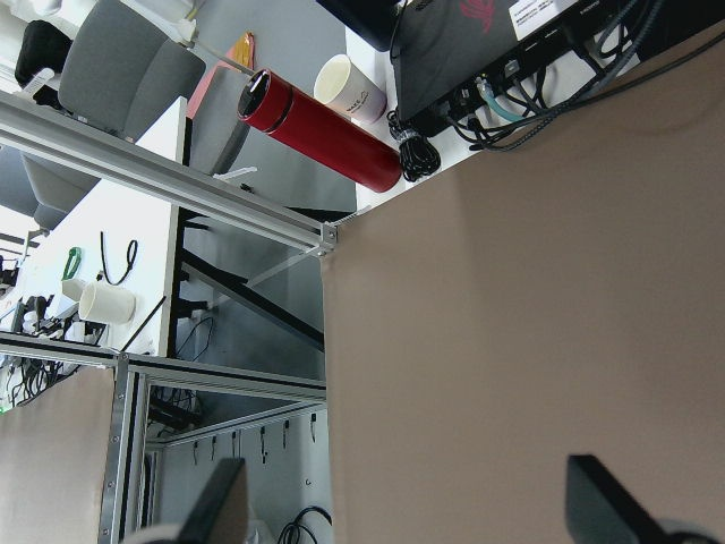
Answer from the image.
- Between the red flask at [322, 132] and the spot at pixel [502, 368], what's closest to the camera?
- the spot at pixel [502, 368]
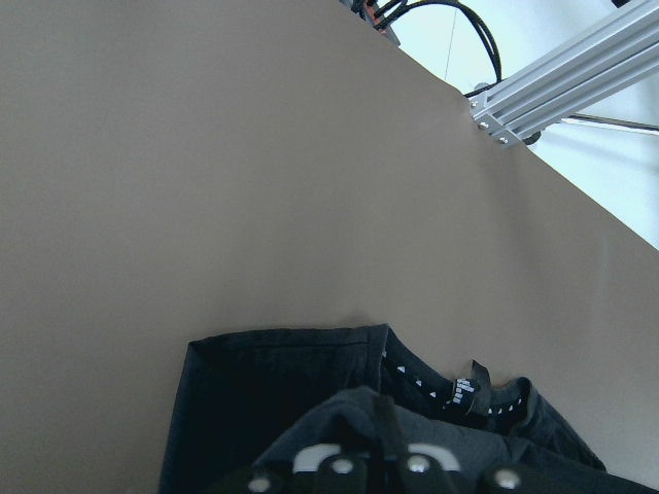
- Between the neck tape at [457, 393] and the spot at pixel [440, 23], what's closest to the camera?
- the neck tape at [457, 393]
